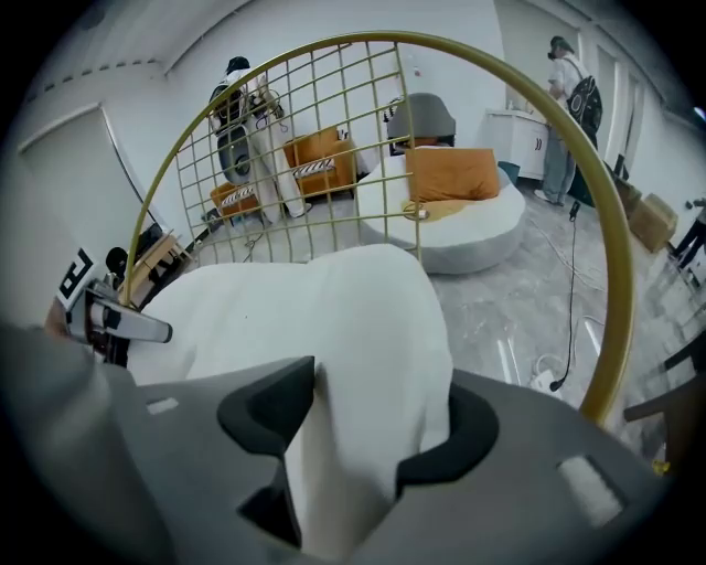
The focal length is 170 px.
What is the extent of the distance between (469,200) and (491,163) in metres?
0.272

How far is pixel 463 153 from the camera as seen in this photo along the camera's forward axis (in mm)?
715

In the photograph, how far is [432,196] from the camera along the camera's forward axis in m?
0.812

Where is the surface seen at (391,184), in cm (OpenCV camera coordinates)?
(19.9, -56.1, 89.8)

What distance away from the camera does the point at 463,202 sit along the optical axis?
71.3 centimetres

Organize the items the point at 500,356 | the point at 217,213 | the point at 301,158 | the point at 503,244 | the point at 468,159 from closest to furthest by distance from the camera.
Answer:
the point at 500,356
the point at 503,244
the point at 468,159
the point at 301,158
the point at 217,213

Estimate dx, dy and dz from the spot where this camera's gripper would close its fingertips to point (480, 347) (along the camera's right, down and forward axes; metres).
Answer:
(0.453, 0.192, 0.394)

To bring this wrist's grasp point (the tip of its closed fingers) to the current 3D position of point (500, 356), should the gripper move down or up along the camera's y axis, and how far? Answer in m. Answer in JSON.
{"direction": "down", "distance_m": 0.224}

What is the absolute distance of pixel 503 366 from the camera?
433 mm

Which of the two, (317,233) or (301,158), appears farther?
(301,158)

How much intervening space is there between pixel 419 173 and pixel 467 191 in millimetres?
282

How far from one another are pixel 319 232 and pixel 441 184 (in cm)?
88.7

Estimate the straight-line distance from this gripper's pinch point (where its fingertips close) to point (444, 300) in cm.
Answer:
66.3

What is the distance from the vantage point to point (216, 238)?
1764mm

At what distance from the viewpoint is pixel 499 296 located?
0.598 meters

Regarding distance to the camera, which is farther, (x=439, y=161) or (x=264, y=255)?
(x=264, y=255)

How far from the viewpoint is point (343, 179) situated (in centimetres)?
133.5

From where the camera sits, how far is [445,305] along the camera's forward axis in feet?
2.106

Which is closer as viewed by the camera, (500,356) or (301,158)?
(500,356)

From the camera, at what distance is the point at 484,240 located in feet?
1.865

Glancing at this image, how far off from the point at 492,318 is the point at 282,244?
4.629 ft

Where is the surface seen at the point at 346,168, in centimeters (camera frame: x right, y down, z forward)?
(-9.4, -99.2, 132.3)

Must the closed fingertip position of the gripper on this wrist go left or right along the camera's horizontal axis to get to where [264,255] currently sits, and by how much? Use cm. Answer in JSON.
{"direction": "left", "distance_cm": 73.6}

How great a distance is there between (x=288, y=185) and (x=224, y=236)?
1191mm

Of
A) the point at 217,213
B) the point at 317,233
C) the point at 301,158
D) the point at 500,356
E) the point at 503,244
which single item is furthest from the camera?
the point at 217,213

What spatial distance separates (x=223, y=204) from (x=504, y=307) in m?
2.644

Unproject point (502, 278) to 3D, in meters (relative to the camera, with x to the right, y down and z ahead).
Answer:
(0.690, -0.005, 0.646)
